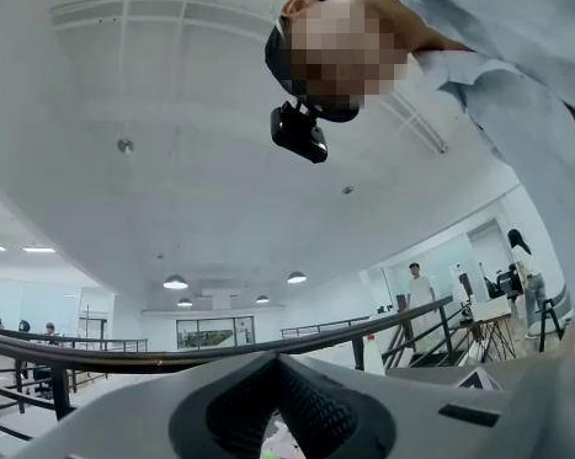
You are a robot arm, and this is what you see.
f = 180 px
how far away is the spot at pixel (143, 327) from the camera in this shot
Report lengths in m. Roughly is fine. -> 4.9 meters
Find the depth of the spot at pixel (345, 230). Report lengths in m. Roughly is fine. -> 4.9 meters
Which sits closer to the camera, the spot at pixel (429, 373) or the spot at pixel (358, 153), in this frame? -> the spot at pixel (429, 373)
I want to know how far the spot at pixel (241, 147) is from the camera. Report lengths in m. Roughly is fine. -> 2.6 meters
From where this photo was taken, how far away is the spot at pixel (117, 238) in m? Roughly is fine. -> 3.2 meters
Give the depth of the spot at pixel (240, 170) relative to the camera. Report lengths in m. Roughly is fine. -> 3.0 meters
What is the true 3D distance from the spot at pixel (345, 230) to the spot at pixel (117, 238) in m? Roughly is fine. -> 5.5 meters
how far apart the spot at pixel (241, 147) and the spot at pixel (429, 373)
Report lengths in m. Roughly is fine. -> 3.1 meters
